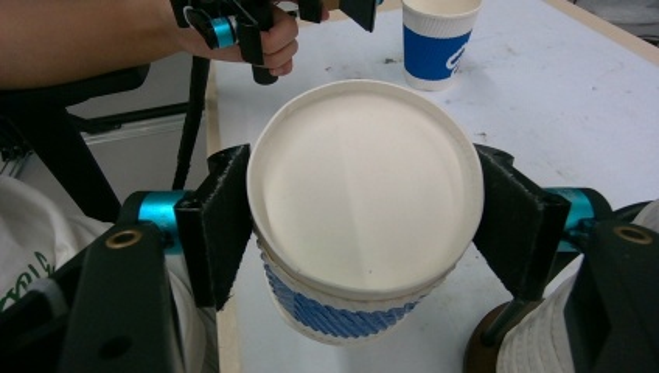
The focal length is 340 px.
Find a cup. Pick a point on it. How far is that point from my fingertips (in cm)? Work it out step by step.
Where the fingertips would meet: at (356, 205), depth ≈ 11.2 cm
Cup: at (364, 176), depth ≈ 9.1 cm
Forward = object depth - fingertip depth = 9.1 - 11.2 = -2.1 cm
Right of the fingertips ≈ 0.1 cm
Down from the fingertips ≈ -0.9 cm
Straight-line distance = sqrt(forward^2 + right^2 + down^2) = sqrt((-2.1)^2 + 0.1^2 + (-0.9)^2) = 2.3 cm
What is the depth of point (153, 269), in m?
0.059
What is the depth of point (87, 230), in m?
0.328
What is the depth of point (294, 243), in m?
0.085
